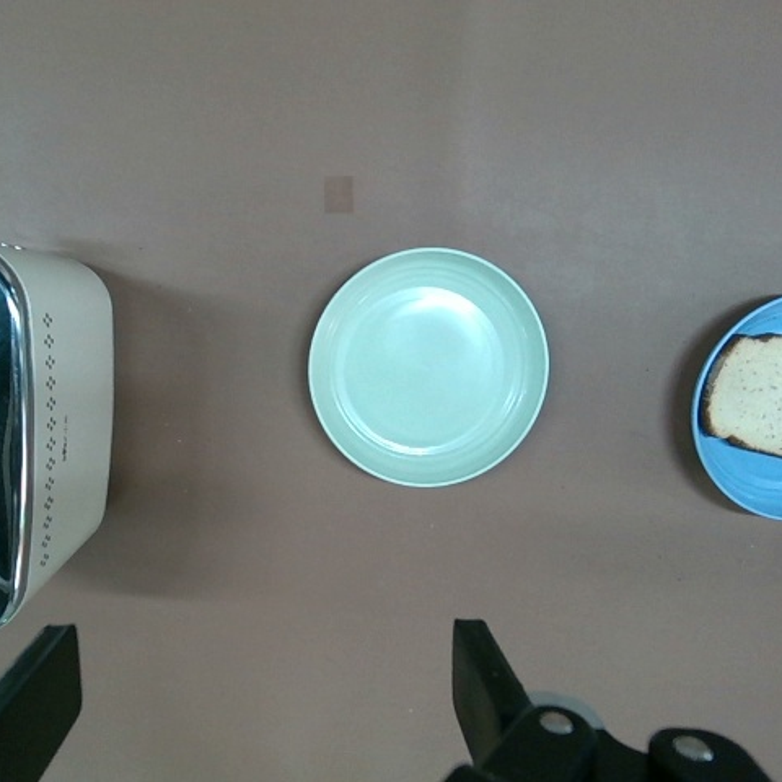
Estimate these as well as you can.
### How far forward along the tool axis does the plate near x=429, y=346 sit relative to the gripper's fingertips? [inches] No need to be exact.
15

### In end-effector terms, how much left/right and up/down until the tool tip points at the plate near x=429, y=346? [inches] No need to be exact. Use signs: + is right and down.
+4, -3

